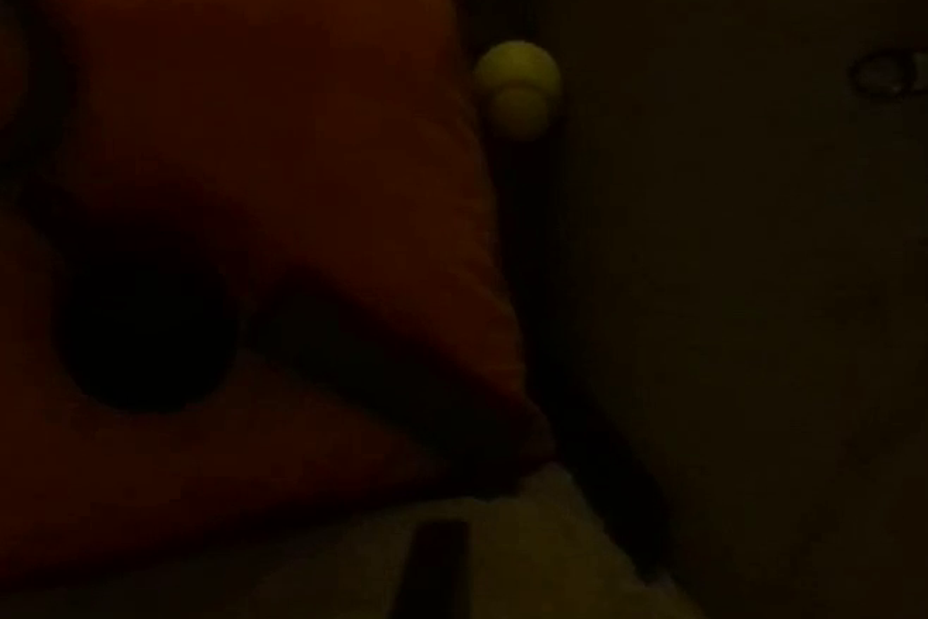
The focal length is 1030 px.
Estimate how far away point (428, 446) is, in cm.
63.7
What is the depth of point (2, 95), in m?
0.503
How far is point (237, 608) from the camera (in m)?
0.577
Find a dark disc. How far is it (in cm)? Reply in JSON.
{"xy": [147, 329], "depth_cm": 50.1}
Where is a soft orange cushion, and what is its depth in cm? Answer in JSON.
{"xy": [272, 174], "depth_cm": 56.3}
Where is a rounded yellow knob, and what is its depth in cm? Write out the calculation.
Position in the image: (519, 92)
Edge pixels: (517, 40), (517, 141)
Span in the image = 141 - 40 = 101 px
Real span ≈ 6.5 cm
Depth = focal length × real span / span in the image = 1030 × 6.5 / 101 = 66.3 cm
